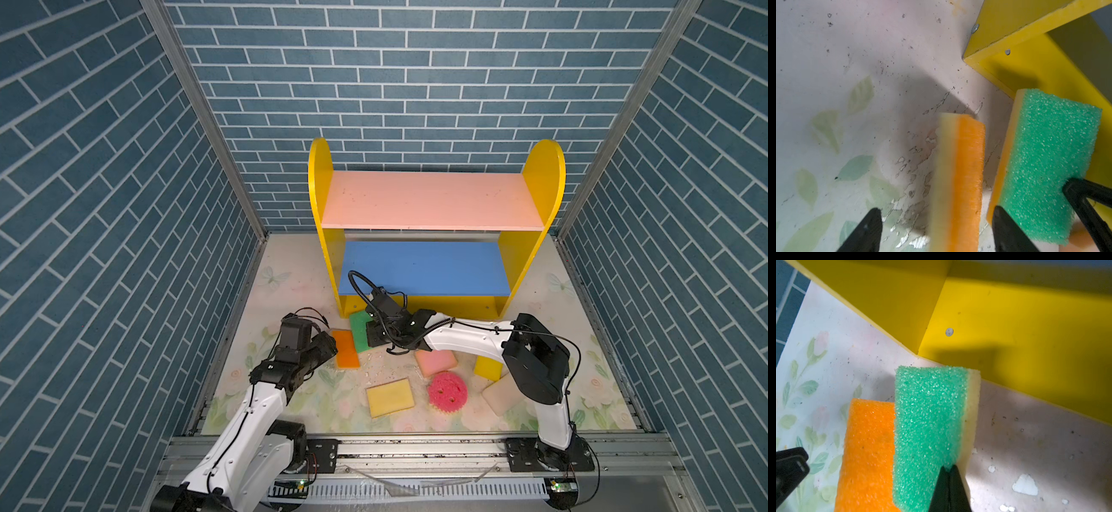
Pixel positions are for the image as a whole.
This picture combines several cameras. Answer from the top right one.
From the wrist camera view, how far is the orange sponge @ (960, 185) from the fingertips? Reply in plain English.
The orange sponge @ (960, 185) lies roughly 5.2 centimetres from the fingertips.

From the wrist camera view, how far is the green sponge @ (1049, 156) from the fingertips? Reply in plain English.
Measured from the fingertips, the green sponge @ (1049, 156) is 9.7 centimetres away.

